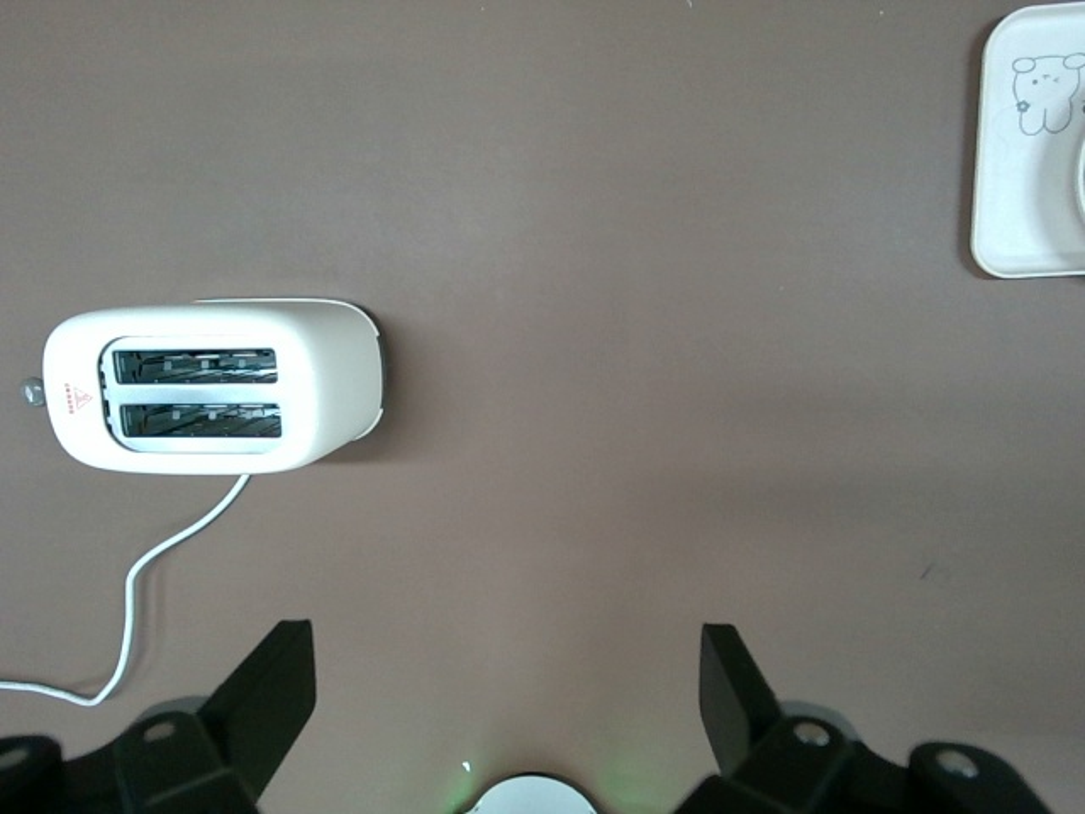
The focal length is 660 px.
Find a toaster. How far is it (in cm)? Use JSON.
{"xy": [212, 384], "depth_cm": 50.0}
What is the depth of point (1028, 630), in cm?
64.4
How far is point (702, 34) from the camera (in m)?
0.569
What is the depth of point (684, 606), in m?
0.662
